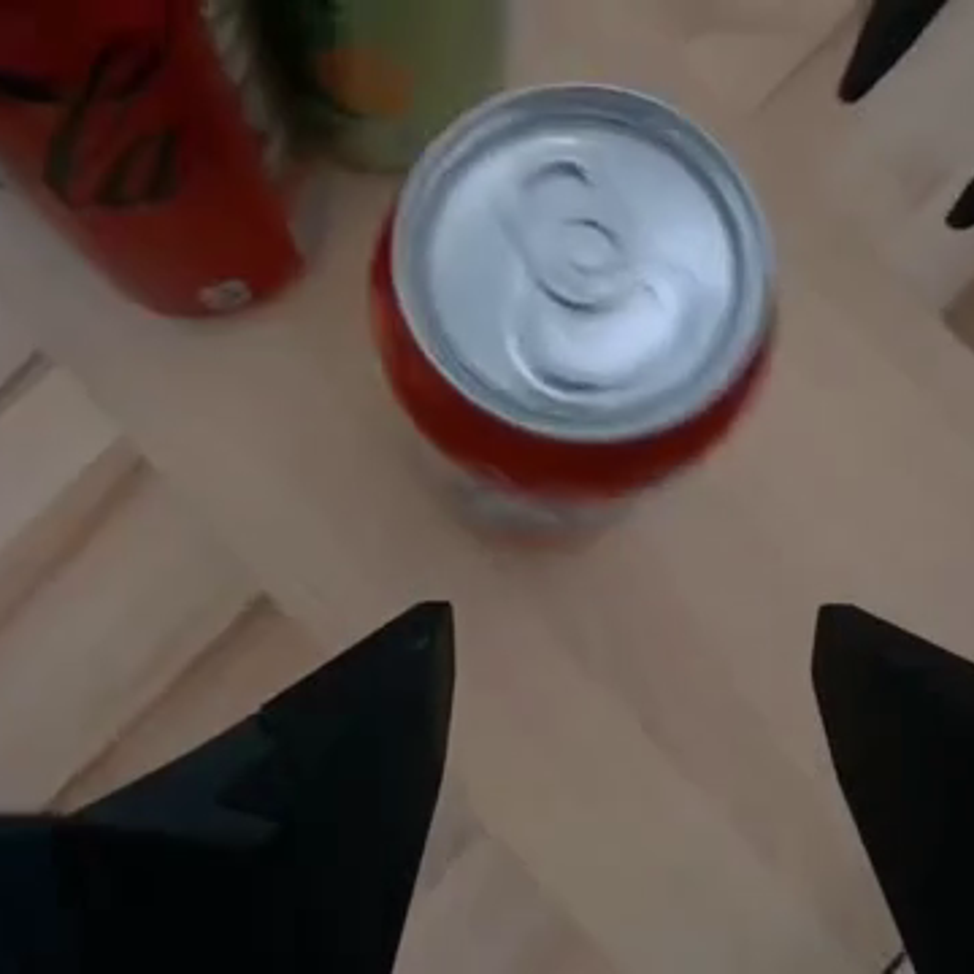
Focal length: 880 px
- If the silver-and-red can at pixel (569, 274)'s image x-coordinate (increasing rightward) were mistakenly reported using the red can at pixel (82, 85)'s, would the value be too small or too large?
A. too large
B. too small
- B
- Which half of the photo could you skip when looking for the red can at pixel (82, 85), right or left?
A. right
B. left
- A
